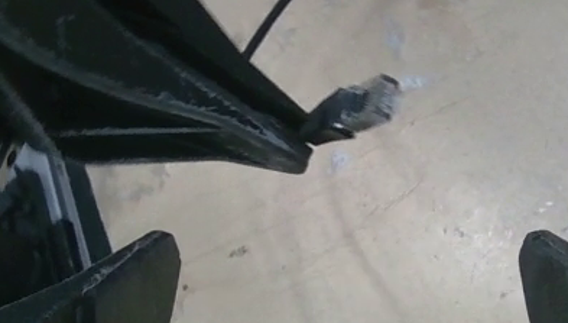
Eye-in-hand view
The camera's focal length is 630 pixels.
Point (75, 233) or point (526, 26): which one is nearer the camera?
=> point (526, 26)
Under 90 centimetres from the camera, point (408, 170)? True or false?
=> true
camera to point (45, 181) distance pls
=> 56 centimetres
If I'm looking through this camera, how far away is point (15, 277)?
=> 48 centimetres
From where this photo was taken, how far away is point (474, 162)?
=> 35 centimetres
At what distance from the camera does point (369, 249) appear?
=> 37 centimetres
